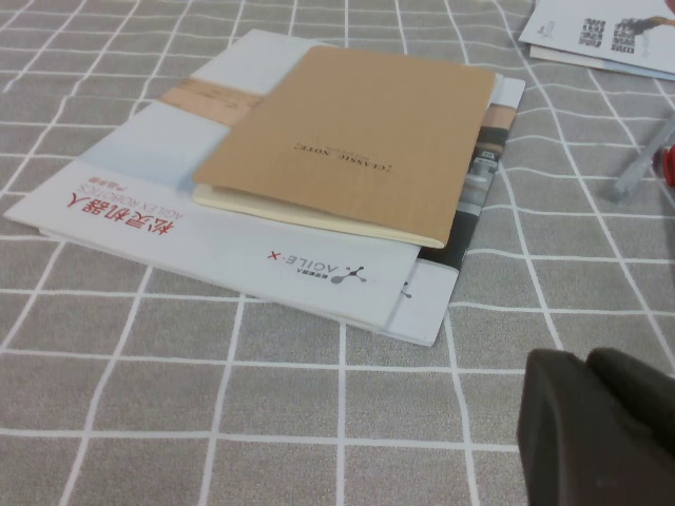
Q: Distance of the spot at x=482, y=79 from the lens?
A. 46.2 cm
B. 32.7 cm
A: A
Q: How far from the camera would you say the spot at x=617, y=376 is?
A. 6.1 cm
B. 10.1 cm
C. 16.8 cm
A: B
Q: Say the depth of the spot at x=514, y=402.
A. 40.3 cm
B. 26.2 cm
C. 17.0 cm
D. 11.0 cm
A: B
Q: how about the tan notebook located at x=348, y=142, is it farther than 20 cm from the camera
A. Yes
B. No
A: A
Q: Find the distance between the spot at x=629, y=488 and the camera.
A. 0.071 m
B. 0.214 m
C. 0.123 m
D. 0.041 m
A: A
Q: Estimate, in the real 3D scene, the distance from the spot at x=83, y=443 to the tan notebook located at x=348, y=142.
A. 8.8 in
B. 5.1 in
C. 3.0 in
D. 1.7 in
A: A
